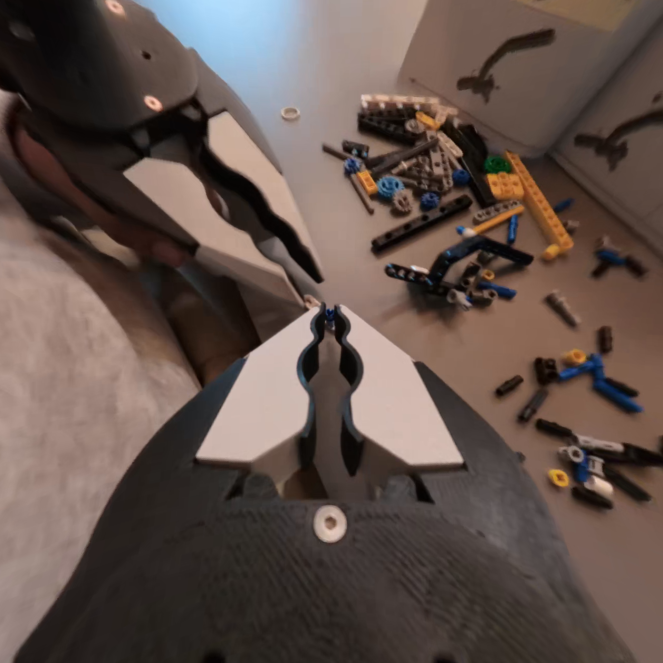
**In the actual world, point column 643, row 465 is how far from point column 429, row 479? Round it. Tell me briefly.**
About 17 cm apart.

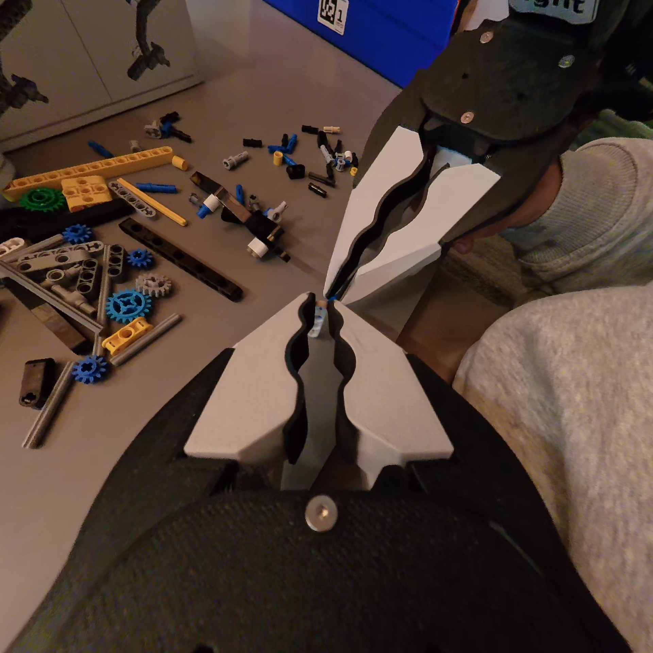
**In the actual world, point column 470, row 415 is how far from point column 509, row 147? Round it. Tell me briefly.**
About 13 cm apart.

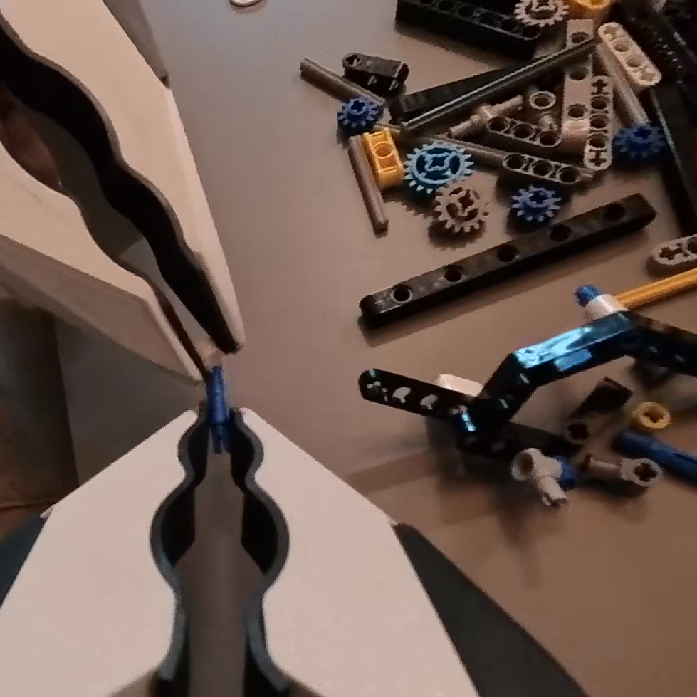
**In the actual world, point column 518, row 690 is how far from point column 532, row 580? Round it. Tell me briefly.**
About 9 cm apart.

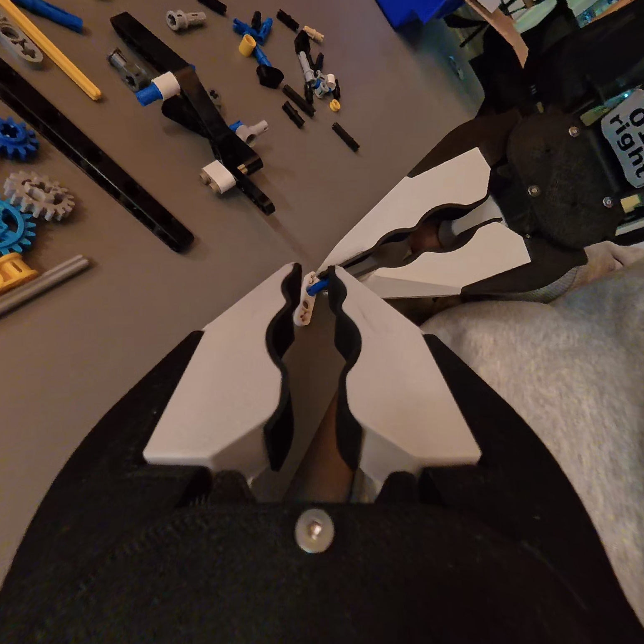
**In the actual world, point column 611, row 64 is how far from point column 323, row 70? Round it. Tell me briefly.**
About 225 cm apart.

